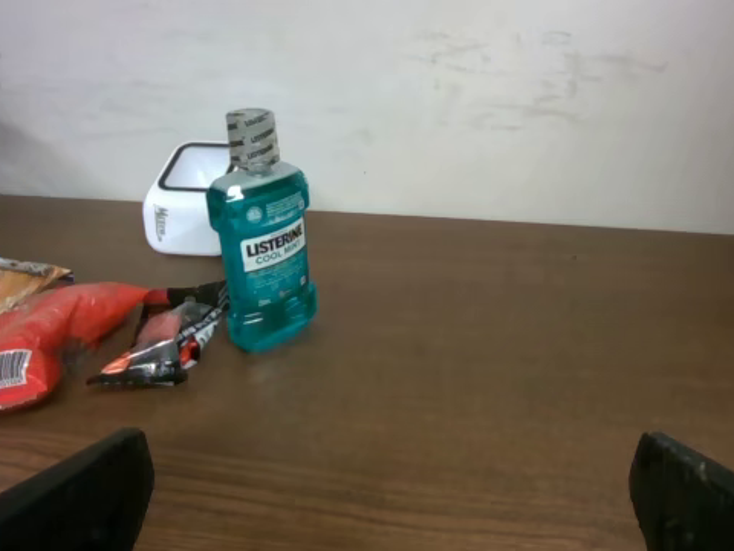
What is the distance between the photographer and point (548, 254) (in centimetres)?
53.5

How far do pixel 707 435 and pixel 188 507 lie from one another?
323 millimetres

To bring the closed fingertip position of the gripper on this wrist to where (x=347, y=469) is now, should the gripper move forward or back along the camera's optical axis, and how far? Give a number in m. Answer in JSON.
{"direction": "forward", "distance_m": 0.199}

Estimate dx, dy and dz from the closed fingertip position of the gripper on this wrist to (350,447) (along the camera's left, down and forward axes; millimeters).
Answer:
(14, 72, 213)

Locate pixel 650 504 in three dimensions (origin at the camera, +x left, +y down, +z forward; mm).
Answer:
(-51, 41, 86)

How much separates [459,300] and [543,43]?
0.296 meters

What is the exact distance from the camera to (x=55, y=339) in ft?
1.099

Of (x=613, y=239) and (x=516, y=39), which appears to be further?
(x=613, y=239)

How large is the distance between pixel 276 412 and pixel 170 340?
0.092 meters

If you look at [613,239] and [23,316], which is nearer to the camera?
[23,316]

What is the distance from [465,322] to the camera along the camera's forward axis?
424 mm

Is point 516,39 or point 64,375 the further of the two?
point 516,39

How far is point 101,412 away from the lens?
1.105ft

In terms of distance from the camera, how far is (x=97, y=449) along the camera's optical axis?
83 mm

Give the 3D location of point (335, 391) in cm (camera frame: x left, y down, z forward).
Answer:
(2.1, 8.1, 35.1)

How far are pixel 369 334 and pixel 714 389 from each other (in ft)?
0.859

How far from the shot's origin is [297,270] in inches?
15.01

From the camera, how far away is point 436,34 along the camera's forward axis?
0.526 m

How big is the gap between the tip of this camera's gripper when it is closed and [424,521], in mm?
197

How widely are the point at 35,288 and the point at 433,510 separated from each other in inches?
14.14

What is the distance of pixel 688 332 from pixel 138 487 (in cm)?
44.9

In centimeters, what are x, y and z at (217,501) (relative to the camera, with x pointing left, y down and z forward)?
(8.2, 12.5, 27.7)

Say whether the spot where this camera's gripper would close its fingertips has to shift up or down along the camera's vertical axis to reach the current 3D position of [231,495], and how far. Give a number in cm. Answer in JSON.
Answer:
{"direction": "down", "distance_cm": 8.8}

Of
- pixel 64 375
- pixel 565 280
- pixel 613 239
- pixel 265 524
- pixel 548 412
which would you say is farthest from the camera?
pixel 613 239

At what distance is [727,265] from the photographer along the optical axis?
20.27 inches

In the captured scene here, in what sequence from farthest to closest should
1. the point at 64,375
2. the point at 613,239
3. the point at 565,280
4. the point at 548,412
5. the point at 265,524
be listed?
the point at 613,239
the point at 565,280
the point at 64,375
the point at 548,412
the point at 265,524

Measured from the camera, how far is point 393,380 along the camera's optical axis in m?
0.362
